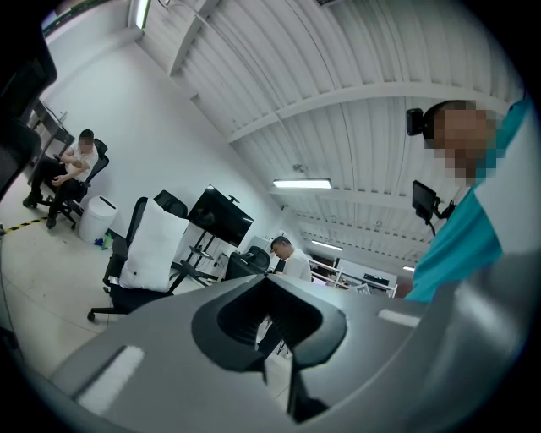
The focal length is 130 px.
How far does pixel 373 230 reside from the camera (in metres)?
2.88

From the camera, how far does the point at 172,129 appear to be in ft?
5.42

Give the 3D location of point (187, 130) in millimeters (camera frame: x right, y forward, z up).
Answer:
(-1489, 1848, 1541)

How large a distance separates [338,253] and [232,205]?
4.67 m

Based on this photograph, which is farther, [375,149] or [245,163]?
[245,163]

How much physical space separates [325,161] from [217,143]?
2132 mm

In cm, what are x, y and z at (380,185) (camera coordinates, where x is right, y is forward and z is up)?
(189.6, 173.7, 50.0)

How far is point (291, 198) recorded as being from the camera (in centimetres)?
367.0

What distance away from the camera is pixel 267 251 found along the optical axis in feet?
10.04

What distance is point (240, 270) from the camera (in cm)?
116.4

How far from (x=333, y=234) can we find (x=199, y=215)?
431.0cm

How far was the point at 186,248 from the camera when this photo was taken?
218.9 centimetres

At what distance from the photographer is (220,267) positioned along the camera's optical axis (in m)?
2.73

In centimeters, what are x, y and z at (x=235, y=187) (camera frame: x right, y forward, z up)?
(-76.4, 282.6, 63.3)

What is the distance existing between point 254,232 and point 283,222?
1.06m

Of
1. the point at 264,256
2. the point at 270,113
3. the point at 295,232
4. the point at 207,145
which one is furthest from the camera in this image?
the point at 295,232

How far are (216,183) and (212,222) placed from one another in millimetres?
852

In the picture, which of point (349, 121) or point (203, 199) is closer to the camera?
point (349, 121)

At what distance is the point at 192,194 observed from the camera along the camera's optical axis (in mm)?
2165

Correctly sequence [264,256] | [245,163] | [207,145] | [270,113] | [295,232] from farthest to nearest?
1. [295,232]
2. [245,163]
3. [207,145]
4. [270,113]
5. [264,256]

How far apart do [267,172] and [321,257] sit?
4.51 meters

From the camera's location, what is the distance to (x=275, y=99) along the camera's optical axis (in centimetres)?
141.8

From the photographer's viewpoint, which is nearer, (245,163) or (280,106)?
(280,106)
